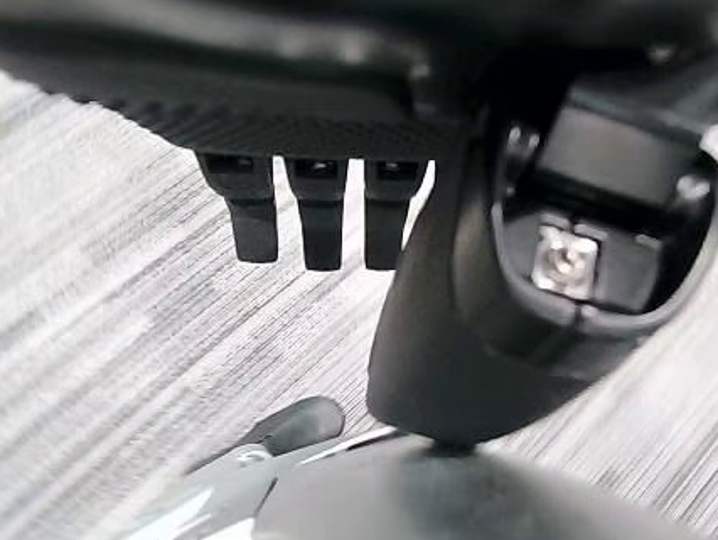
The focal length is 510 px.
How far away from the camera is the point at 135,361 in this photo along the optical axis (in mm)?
568

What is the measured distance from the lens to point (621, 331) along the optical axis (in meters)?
0.053

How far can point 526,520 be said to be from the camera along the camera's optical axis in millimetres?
73

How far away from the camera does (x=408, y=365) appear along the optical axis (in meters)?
0.086

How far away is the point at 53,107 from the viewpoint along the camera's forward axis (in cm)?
62.1

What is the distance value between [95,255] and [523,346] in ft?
2.031

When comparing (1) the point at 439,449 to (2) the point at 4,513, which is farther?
(2) the point at 4,513

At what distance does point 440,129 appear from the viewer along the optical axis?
64 mm

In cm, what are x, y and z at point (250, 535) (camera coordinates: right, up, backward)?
(-2.3, -5.5, -10.1)

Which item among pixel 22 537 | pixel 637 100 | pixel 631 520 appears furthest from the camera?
pixel 22 537

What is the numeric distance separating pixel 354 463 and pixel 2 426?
584 mm

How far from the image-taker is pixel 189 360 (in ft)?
1.888

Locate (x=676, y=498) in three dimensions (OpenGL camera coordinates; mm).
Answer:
(405, -291, -620)

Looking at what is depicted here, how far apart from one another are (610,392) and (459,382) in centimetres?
66.4

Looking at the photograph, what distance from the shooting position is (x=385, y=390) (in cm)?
10.4

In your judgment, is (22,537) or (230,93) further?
(22,537)

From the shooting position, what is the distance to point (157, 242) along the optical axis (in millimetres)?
603

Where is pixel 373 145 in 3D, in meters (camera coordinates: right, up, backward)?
(0.002, 0.017, -0.072)

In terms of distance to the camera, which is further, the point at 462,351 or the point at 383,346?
the point at 383,346

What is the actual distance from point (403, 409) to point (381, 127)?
0.188 ft

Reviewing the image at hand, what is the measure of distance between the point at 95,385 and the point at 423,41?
60.3 centimetres

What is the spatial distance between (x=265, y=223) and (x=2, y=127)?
1.968 feet

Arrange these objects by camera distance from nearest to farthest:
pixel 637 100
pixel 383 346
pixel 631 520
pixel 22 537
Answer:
pixel 637 100
pixel 631 520
pixel 383 346
pixel 22 537
